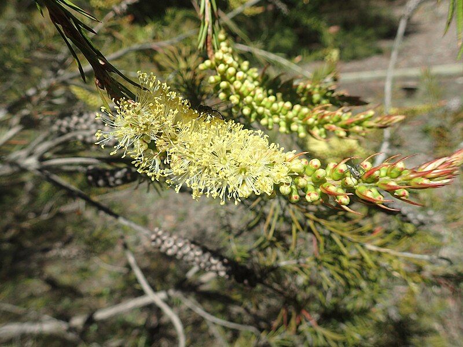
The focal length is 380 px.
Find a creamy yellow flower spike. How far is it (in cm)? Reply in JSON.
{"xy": [194, 147], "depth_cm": 12.3}
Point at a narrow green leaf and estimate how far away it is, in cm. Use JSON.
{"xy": [72, 52], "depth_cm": 10.4}
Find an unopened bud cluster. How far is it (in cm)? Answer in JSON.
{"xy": [280, 109], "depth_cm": 14.6}
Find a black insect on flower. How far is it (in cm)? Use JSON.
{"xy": [213, 109], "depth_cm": 13.2}
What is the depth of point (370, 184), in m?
0.111
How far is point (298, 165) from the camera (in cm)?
11.7
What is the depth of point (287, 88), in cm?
16.1
